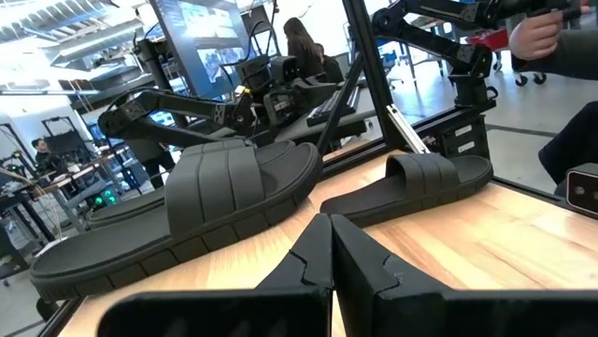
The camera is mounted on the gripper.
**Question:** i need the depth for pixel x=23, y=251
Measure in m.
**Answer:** about 3.558 meters

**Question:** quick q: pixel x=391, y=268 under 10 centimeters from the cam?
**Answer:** yes

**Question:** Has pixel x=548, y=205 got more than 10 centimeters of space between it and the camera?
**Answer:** yes

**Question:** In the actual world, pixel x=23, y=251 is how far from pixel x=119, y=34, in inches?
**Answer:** about 135.6 inches

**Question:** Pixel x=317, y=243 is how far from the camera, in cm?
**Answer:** about 8.0 centimeters

